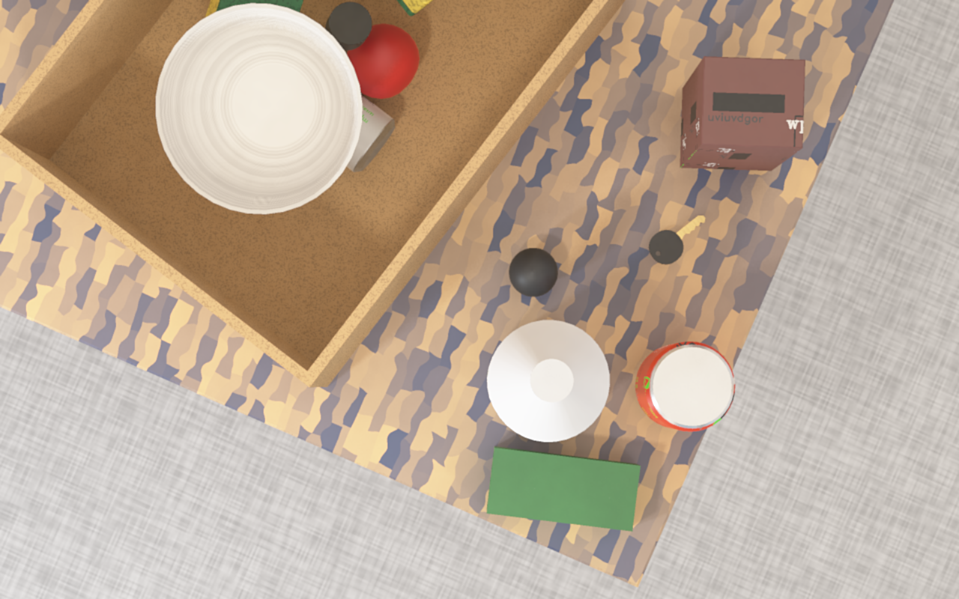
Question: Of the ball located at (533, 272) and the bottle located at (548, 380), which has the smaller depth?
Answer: the bottle

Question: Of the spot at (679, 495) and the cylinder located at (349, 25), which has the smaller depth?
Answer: the cylinder located at (349, 25)

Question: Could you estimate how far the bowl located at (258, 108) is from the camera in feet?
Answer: 6.4 ft

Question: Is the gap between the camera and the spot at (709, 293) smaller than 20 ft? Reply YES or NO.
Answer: YES

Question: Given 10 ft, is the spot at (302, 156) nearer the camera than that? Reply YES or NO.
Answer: YES

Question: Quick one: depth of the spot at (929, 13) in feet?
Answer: 9.1 ft

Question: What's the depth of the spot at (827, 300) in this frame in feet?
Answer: 9.1 ft

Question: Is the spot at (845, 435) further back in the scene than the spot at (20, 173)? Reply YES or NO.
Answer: YES

